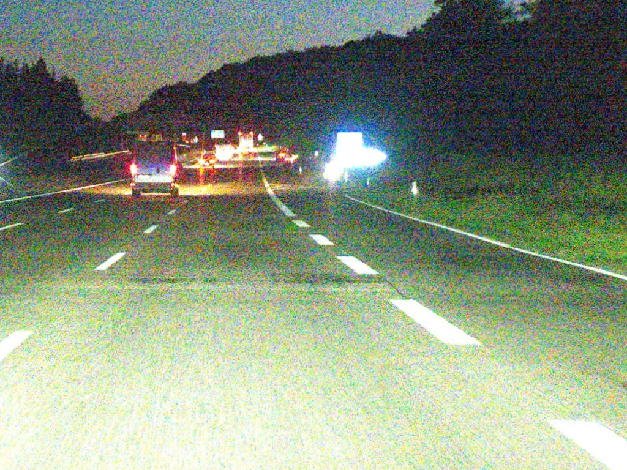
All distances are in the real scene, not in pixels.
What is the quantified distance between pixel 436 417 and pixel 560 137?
5239 cm

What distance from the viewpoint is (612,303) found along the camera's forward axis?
24.4 meters

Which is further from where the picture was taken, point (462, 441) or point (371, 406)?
point (371, 406)

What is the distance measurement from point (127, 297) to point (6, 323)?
404cm

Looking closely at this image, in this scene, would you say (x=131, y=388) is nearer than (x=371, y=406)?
No

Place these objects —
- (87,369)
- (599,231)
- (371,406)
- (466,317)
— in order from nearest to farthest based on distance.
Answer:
(371,406), (87,369), (466,317), (599,231)

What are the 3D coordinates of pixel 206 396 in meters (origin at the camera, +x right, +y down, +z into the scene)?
(-0.72, 1.08, 14.17)

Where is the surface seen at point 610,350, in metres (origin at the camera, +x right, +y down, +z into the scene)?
(2.53, 0.98, 18.03)

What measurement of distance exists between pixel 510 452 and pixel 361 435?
1022 millimetres

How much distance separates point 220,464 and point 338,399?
3.11 m

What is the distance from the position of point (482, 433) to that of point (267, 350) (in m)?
5.42

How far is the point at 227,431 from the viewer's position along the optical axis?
12.4m

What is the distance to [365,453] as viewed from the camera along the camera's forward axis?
1152 cm

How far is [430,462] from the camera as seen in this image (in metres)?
11.3

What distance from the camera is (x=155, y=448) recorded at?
11.7 m

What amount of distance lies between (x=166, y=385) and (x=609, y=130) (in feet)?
163

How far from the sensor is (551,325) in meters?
20.7

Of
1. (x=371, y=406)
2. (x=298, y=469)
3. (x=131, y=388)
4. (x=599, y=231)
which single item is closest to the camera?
(x=298, y=469)

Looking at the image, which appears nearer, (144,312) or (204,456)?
(204,456)

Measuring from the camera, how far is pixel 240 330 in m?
19.9

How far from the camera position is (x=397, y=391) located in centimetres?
1471

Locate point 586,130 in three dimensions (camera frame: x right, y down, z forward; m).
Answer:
(8.18, -3.12, 63.14)

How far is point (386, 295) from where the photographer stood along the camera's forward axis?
25.3m
